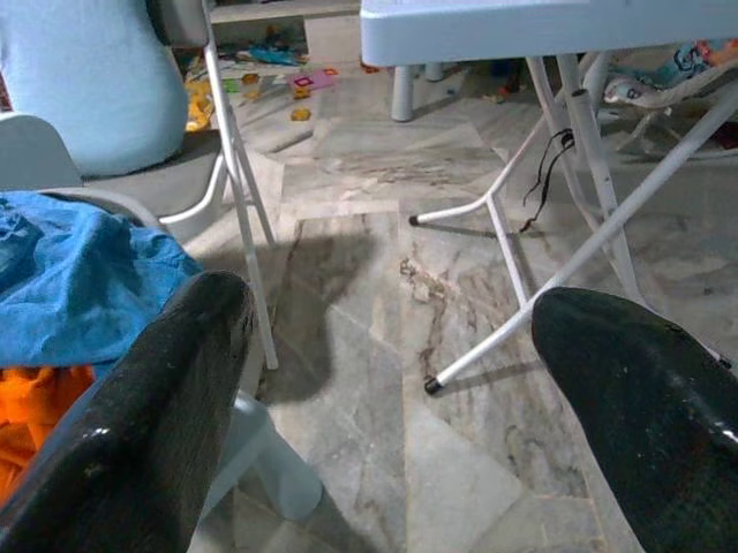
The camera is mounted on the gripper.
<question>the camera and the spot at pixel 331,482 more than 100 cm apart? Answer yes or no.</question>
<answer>No</answer>
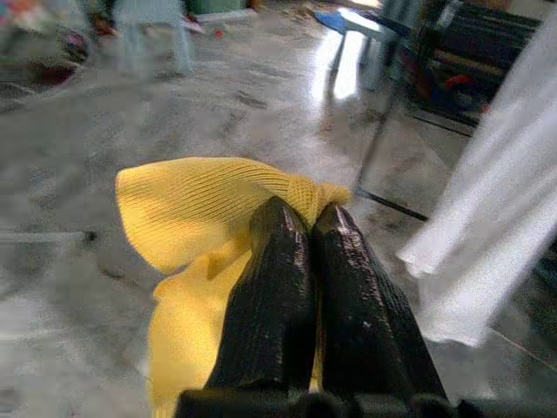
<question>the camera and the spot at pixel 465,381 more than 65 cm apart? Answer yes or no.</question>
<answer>Yes</answer>
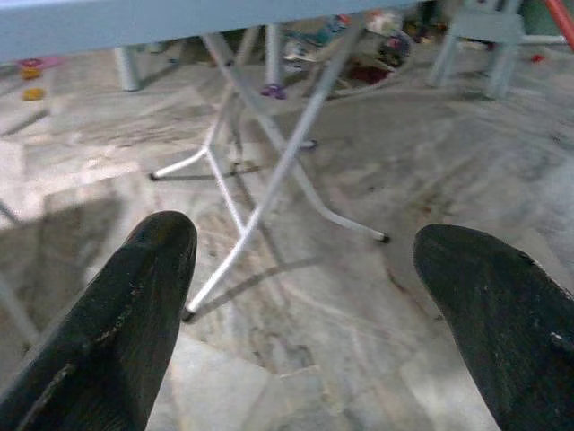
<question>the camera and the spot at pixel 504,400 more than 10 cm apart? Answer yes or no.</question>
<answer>No</answer>
